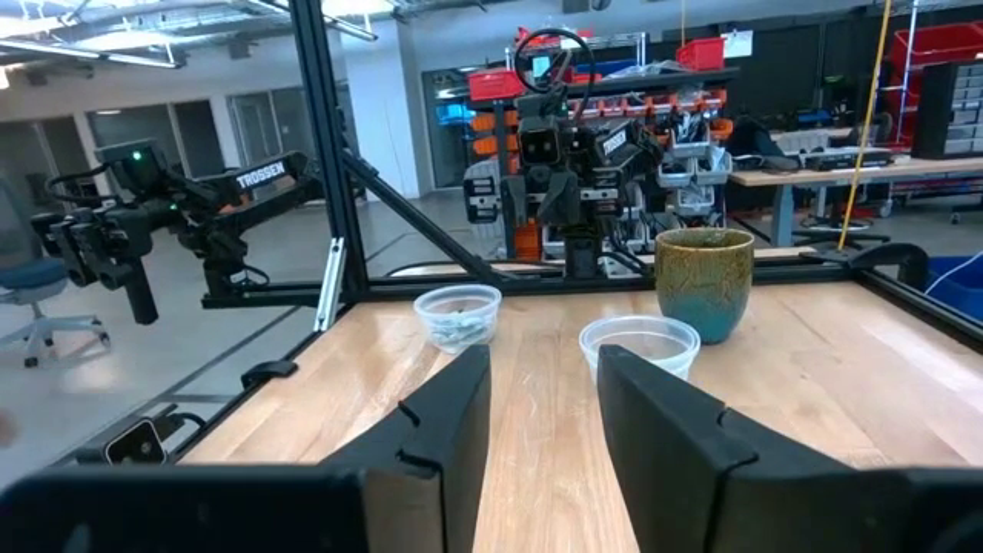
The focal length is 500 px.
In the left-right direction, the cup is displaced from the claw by one hundred ninety-six millimetres to the right.
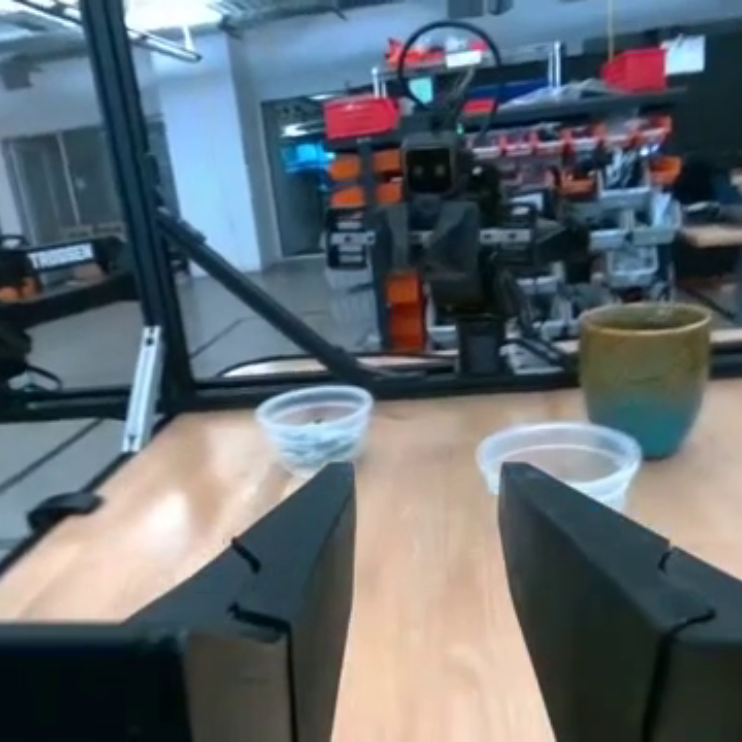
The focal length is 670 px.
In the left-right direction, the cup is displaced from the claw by one hundred ninety-five millimetres to the right.
